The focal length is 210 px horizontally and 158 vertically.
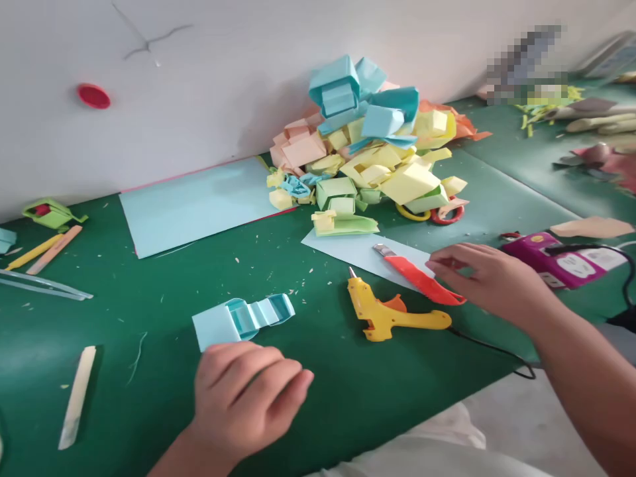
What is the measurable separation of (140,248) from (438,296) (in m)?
0.472

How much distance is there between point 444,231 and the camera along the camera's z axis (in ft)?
1.331

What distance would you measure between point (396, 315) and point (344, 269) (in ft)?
0.337

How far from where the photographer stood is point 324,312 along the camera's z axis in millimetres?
301

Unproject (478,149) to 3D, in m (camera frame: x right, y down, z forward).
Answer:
(0.353, -0.266, 0.546)

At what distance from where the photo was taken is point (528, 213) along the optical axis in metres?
0.456

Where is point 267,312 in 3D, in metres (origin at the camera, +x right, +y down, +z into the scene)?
(-0.064, 0.122, 0.256)

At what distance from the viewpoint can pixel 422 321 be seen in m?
0.293

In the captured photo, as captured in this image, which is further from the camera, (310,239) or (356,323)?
(310,239)

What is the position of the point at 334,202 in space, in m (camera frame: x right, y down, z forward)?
(0.025, -0.078, 0.362)

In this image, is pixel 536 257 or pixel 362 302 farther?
pixel 536 257

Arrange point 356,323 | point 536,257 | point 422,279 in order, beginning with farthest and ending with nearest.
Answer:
point 536,257 > point 422,279 > point 356,323

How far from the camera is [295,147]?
35.1 cm

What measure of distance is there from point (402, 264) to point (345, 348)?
17.5 centimetres

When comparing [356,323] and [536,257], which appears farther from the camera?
[536,257]

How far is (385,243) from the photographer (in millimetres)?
374

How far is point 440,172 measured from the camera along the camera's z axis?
19.09 inches

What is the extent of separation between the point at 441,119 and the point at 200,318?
0.534 metres

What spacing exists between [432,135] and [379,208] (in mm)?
167

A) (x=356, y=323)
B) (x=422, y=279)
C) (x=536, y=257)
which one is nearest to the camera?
(x=356, y=323)

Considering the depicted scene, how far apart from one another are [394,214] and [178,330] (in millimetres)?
429

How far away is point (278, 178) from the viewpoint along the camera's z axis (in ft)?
1.286

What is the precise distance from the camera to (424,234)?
0.396 metres
